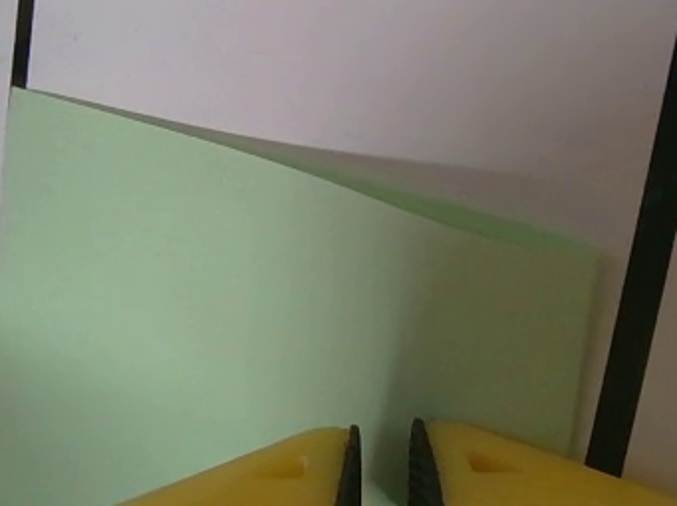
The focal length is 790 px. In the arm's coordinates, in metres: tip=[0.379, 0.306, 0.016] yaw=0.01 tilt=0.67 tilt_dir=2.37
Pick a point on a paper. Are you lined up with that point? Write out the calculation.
Paper: pixel (235, 308)
Going straight down, the gripper lands at: (403, 457)
Error right in the picture ~ -0.025 m
Error up in the picture ~ 0.016 m
Picture right, in the arm's axes = (cos(yaw), sin(yaw)) = (cos(0.01), sin(0.01)) = (1.000, 0.010)
Picture up, in the arm's axes = (-sin(yaw), cos(yaw)) = (-0.010, 1.000)
Move = error right * picture right + error up * picture up = -0.025 * (1.000, 0.010) + 0.016 * (-0.010, 1.000) = (-0.025, 0.016) m
Target = tip + move = (0.379, 0.306) + (-0.025, 0.016) = (0.354, 0.322) m
Distance to move = sqrt((-0.025)**2 + 0.016**2) = 0.030 m
Lined up (within 0.02 m)? 0.030 >= 0.02, so no
